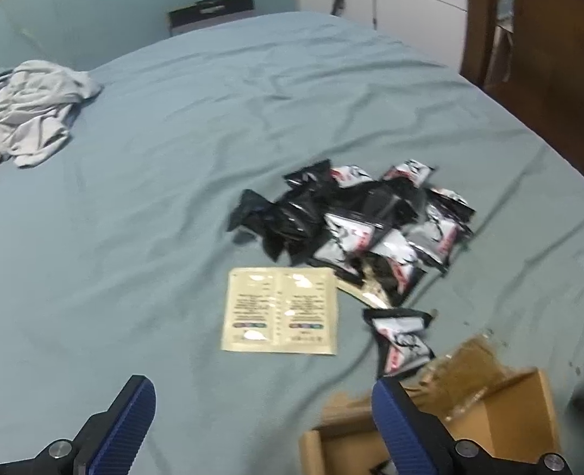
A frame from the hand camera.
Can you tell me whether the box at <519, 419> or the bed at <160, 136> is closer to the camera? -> I'd say the box.
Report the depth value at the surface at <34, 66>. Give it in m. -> Estimated at 0.505 m.
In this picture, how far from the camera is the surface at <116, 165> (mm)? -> Looks like 400 mm.
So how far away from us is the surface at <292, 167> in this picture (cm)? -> It's 37.9 cm away.
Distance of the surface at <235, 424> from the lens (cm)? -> 21.5 cm from the camera.
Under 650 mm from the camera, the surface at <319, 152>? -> Yes
